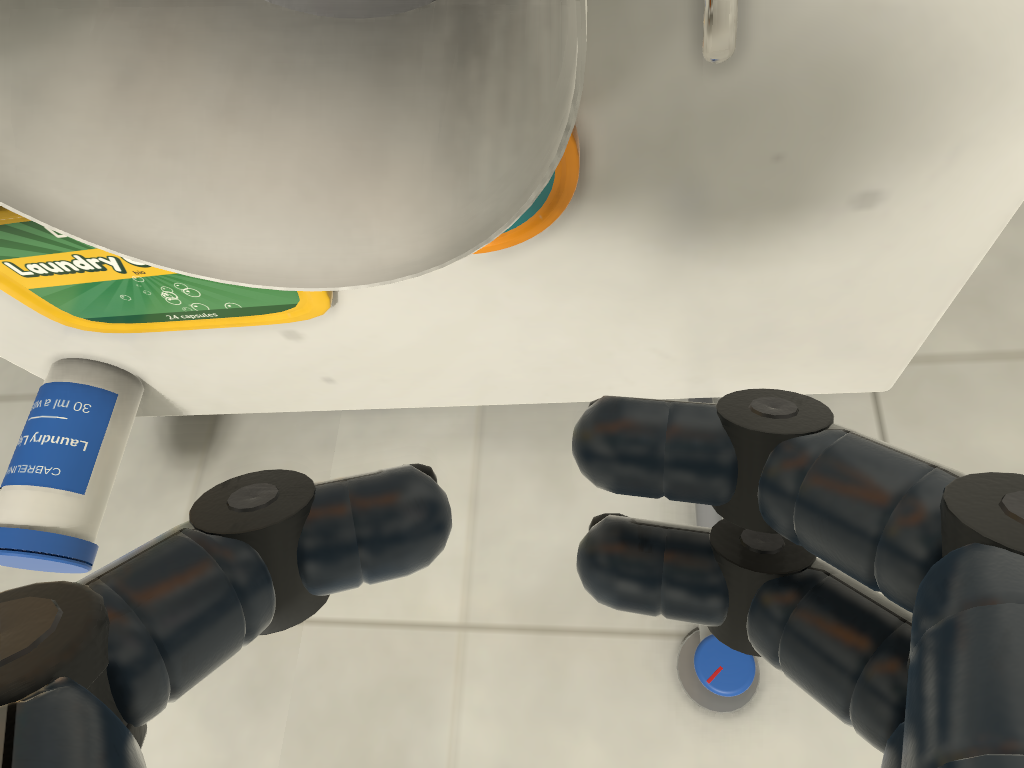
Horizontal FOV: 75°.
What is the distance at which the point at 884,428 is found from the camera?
0.48 m

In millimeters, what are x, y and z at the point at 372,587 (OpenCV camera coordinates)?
(-106, 155, 505)

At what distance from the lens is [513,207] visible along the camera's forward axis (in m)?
0.11

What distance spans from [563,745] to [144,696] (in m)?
0.41

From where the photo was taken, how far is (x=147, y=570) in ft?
0.28

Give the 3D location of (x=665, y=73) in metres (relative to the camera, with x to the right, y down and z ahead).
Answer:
(0.052, -0.106, 0.225)

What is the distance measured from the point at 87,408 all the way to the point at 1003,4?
1.675 ft

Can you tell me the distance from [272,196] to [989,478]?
0.424ft

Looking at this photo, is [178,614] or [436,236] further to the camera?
[436,236]

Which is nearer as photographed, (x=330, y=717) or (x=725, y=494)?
(x=725, y=494)

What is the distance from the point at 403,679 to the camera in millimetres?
471

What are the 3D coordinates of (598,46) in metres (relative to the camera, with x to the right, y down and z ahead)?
(0.028, -0.111, 0.218)

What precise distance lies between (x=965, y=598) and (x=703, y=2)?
0.20m

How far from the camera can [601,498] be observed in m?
0.50

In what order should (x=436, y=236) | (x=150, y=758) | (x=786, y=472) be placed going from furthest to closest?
1. (x=150, y=758)
2. (x=436, y=236)
3. (x=786, y=472)

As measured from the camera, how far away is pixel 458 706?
45.6cm

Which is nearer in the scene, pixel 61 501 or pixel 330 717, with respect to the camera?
pixel 61 501

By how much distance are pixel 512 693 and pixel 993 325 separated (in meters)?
0.44

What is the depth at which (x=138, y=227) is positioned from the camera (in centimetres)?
12.5

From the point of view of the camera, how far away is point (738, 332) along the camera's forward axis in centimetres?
37.7

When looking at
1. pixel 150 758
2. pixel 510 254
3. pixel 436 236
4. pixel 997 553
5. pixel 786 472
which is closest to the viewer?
pixel 997 553

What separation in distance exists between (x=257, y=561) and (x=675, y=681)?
0.41 m

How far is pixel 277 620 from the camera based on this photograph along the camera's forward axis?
0.325 feet
